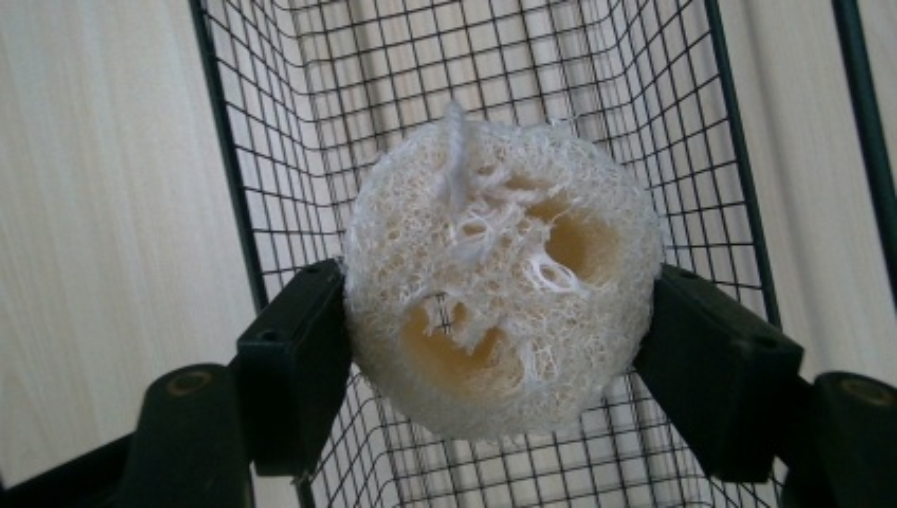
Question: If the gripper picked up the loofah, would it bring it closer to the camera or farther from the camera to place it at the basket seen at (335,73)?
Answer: Farther

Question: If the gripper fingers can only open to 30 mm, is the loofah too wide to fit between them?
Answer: Yes

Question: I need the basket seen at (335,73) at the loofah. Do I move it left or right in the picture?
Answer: Right

